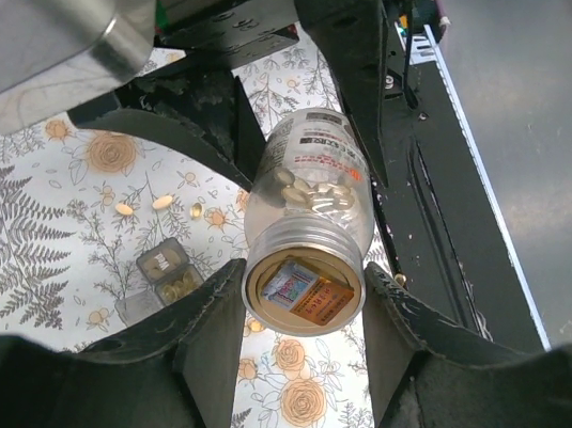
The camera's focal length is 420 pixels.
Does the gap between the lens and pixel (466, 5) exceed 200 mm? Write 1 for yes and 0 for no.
1

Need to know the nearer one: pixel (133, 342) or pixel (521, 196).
pixel (133, 342)

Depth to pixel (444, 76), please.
470 mm

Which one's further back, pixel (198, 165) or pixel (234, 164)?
pixel (198, 165)

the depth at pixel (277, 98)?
441 mm

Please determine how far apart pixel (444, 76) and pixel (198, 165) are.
295 mm

